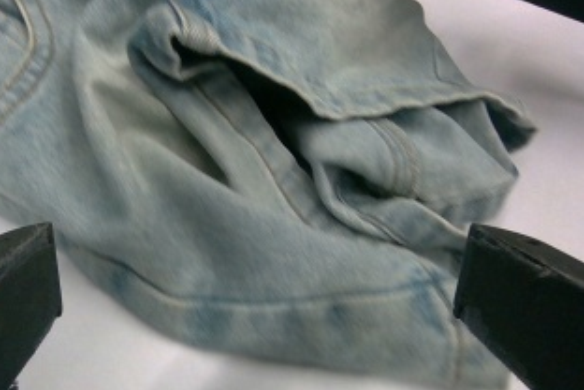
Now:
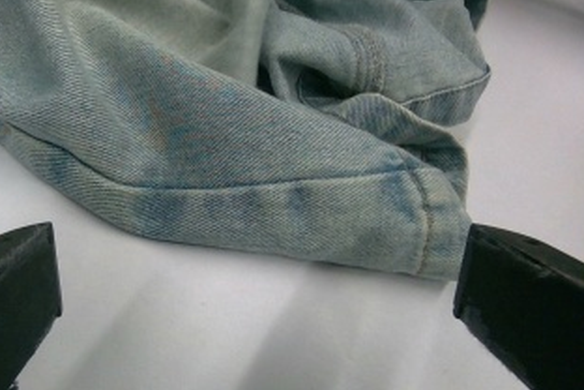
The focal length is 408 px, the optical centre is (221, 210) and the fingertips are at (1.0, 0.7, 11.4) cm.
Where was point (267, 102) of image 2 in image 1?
[303, 229]
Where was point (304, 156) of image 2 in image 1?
[338, 276]
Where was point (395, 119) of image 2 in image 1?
[430, 225]
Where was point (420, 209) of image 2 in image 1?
[448, 323]
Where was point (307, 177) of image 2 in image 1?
[342, 294]
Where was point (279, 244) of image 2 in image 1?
[319, 356]
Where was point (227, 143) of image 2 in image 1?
[268, 263]
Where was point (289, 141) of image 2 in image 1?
[324, 262]
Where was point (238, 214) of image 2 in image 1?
[280, 328]
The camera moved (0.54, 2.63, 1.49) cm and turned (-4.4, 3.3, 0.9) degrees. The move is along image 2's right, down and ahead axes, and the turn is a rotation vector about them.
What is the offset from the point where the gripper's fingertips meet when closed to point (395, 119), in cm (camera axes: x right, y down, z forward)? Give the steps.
Same point in image 1: (430, 225)
Lens distortion: small
With the camera's turn undone = (430, 225) rotated by (4.4, -3.3, -0.9) degrees = (401, 191)
Parallax in y = 191 - 119 = 72 px
Pixels from centre = 191 - 210 = -19 px
Depth = (focal length · move down - pixels from centre · move ahead) / parallax = (408 · 2.63 - (-19) · 1.49) / 72 = (1073.04 - (-28.31)) / 72 = 1101.35 / 72 = 15.3 cm
Right of the camera = (x - centre x) · depth / focal length = (395 - 221) · 15.3 / 408 = 6.5 cm
Down from the camera = (y - centre y) · depth / focal length = (119 - 210) · 15.3 / 408 = -3.4 cm
Offset = (right, down, depth) - fingertips = (6.5, -3.4, 15.3) - (1.0, 0.7, 11.4) = (5.5, -4.1, 3.9) cm
Would the fingertips close on that exact spot? no
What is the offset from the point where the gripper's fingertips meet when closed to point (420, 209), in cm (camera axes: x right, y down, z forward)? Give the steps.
Same point in image 1: (448, 323)
Lens distortion: small
With the camera's turn undone = (448, 323) rotated by (4.4, -3.3, -0.9) degrees = (416, 284)
Parallax in y = 284 - 209 = 75 px
Pixels from centre = 284 - 210 = 74 px
Depth = (focal length · move down - pixels from centre · move ahead) / parallax = (408 · 2.63 - 74 · 1.49) / 75 = (1073.04 - 110.26) / 75 = 962.78 / 75 = 12.8 cm
Right of the camera = (x - centre x) · depth / focal length = (420 - 221) · 12.8 / 408 = 6.2 cm
Down from the camera = (y - centre y) · depth / focal length = (209 - 210) · 12.8 / 408 = 0.0 cm
Offset = (right, down, depth) - fingertips = (6.2, 0.0, 12.8) - (1.0, 0.7, 11.4) = (5.2, -0.7, 1.4) cm
Would the fingertips close on that exact spot? no
